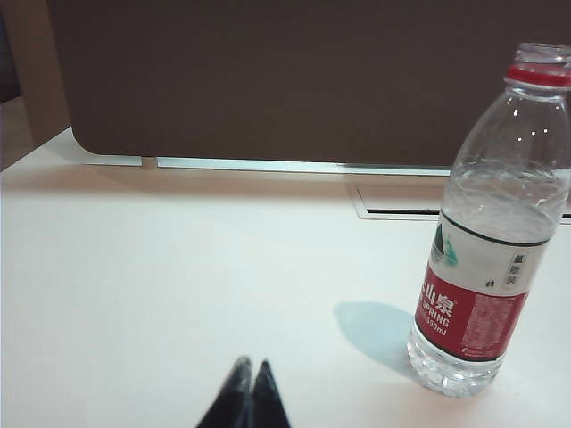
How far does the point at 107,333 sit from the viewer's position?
0.32 m

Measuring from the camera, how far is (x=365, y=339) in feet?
1.09

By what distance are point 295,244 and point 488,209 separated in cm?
25.8

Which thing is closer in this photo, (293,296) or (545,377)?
(545,377)

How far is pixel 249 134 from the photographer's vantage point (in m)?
0.61

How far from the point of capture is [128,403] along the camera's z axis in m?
0.27

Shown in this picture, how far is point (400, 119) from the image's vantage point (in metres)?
0.61

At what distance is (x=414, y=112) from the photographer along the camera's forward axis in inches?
23.73

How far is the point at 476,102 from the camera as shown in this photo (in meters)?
0.60

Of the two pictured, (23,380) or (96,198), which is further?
(96,198)

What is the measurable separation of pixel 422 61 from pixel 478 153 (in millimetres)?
390

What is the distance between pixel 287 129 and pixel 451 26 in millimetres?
260

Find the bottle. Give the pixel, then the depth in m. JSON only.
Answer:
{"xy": [490, 232], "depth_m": 0.227}

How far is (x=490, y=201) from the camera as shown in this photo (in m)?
0.22

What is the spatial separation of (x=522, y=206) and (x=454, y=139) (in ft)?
1.46

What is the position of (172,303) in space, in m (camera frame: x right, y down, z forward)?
(-0.106, 0.078, 0.359)

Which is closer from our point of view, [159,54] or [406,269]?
[406,269]

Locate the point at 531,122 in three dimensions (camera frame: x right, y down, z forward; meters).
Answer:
(0.122, -0.048, 0.209)
